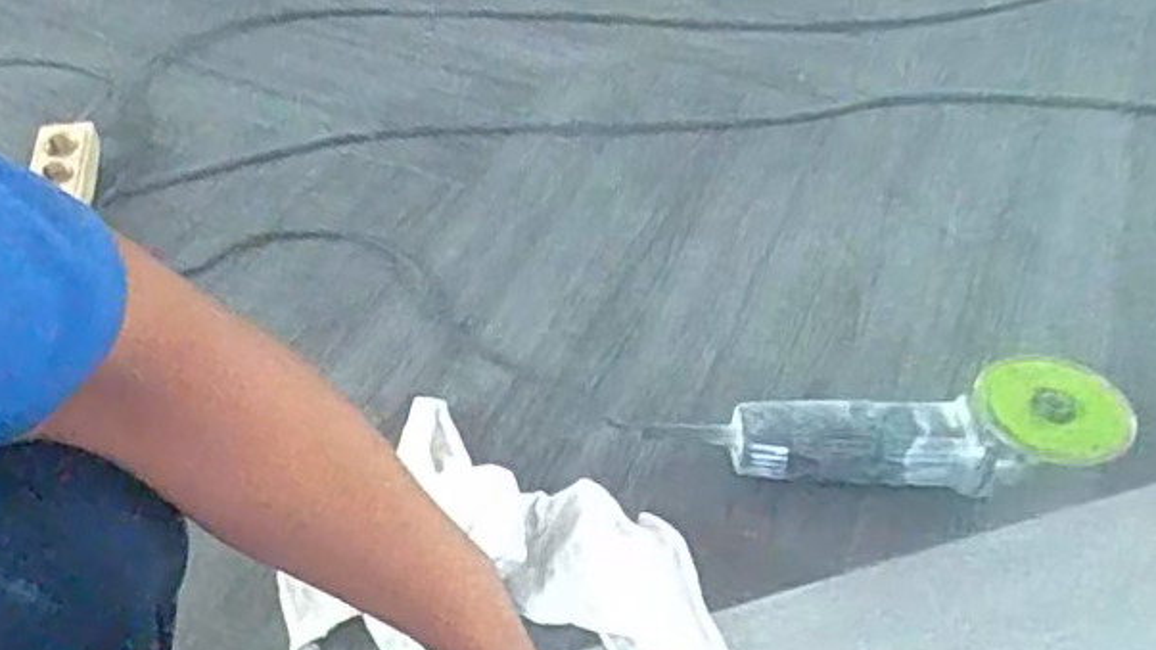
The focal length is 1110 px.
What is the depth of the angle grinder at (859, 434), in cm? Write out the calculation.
Edge pixels: (642, 431), (1138, 421)
Actual size: about 38.8 cm
Size in pixels = sqrt((1138 - 642)^2 + (431 - 421)^2) = 496 px
Distance = focal length * actual size / size in pixels = 1110 * 38.8 / 496 = 86.8 cm
